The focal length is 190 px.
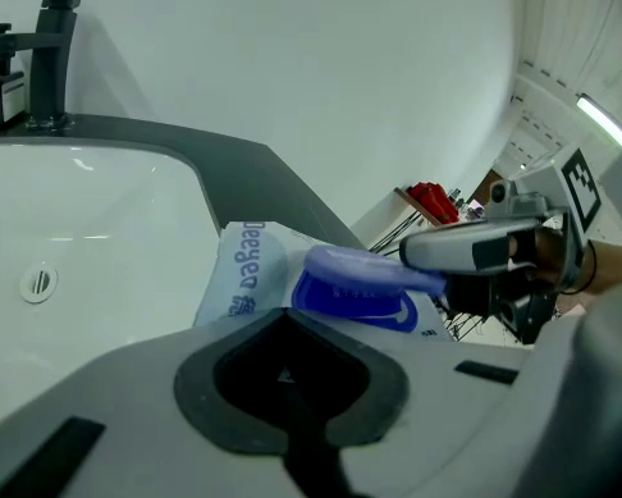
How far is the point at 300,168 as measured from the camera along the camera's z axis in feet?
1.669

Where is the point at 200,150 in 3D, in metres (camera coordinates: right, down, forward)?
(-0.159, -0.141, 0.226)

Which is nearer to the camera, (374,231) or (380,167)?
(380,167)

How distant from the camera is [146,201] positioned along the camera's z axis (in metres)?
0.179

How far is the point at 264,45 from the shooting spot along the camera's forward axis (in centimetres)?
21.4

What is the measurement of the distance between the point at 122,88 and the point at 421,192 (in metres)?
1.358

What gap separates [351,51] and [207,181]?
0.443 metres

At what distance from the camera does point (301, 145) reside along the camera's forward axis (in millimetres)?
445

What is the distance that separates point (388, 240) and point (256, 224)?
164.3 cm

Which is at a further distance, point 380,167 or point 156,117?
point 380,167

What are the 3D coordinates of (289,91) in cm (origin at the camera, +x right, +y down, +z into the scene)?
(-3.3, -31.9, 31.3)

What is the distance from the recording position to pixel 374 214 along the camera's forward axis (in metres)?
1.162

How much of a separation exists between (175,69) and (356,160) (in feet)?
1.960

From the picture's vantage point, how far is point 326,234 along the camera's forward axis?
9.36 inches

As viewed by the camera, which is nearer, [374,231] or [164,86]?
[164,86]

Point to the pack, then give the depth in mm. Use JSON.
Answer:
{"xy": [250, 268], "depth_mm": 114}

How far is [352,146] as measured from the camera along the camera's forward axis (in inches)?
22.40

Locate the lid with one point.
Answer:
[361,270]

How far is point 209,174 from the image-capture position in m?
0.200
